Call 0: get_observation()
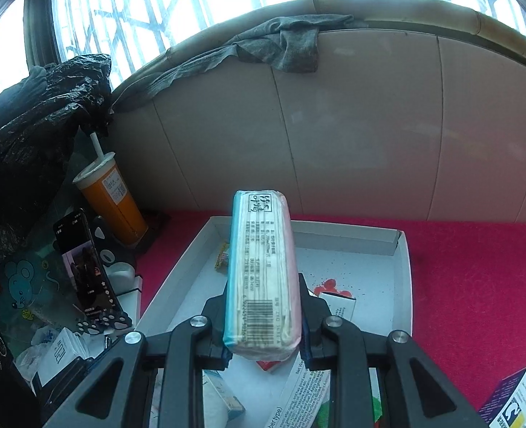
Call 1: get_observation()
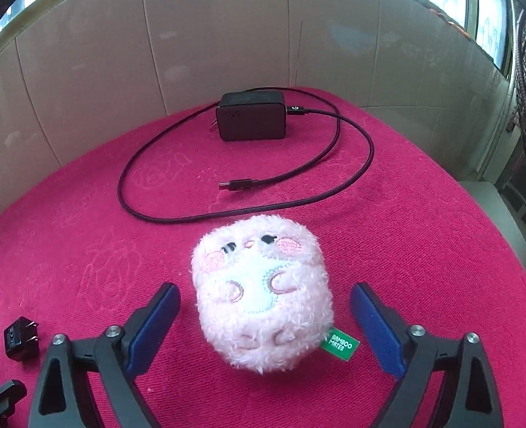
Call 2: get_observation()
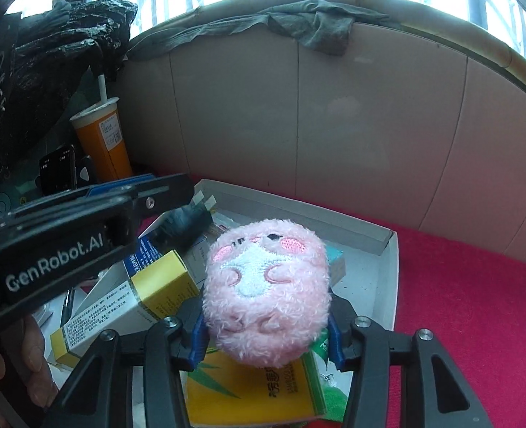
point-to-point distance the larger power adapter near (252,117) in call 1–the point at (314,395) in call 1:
22.1 centimeters
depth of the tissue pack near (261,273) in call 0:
8.1 centimeters
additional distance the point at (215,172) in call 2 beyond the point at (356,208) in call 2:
6.7 centimeters
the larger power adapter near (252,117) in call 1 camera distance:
20.1 centimeters
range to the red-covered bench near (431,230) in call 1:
13.6 centimeters
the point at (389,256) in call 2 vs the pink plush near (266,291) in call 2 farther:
The point at (389,256) in call 2
